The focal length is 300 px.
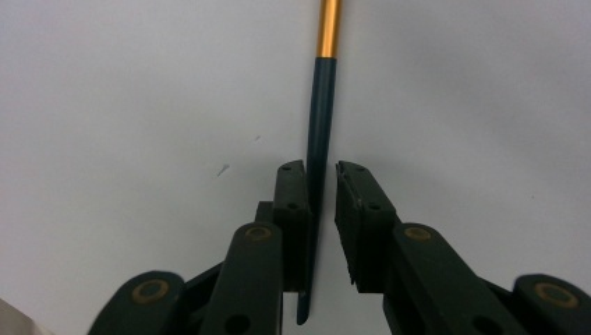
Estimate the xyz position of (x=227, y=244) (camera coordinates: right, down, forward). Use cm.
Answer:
(-2.8, 3.2, 12.5)

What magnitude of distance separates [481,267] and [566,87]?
0.073m

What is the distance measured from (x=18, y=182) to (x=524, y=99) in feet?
0.644

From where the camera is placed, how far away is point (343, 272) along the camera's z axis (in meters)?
0.125

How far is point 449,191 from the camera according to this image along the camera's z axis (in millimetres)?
115

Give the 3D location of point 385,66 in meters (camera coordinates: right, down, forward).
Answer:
(0.032, -0.035, 0.105)

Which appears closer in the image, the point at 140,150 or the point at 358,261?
the point at 358,261

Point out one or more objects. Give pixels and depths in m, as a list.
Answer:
- brush handle [321, 119]: 0.105 m

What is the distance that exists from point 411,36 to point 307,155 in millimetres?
54

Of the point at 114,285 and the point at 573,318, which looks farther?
the point at 114,285

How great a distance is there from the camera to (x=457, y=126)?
0.358 ft

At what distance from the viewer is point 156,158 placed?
0.117 m

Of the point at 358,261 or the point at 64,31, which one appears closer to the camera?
the point at 358,261

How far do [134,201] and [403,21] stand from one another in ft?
0.397

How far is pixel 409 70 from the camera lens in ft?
0.346

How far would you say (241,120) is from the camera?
112mm

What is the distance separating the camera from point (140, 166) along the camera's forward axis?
118 mm

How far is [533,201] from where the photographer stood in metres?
0.114
